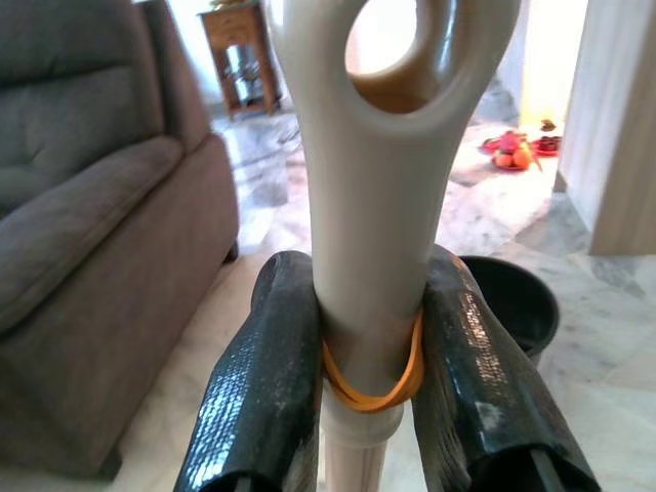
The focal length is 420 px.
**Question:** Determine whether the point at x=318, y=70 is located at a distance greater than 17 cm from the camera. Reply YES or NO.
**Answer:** NO

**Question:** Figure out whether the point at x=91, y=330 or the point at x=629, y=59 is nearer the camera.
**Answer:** The point at x=91, y=330

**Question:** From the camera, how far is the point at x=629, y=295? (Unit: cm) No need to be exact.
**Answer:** 108 cm

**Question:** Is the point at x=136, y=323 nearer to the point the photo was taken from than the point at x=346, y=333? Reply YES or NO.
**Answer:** NO

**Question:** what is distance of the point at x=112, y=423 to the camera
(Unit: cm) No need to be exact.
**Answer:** 88 cm

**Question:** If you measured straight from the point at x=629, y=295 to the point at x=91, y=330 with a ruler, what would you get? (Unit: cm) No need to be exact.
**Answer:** 128 cm

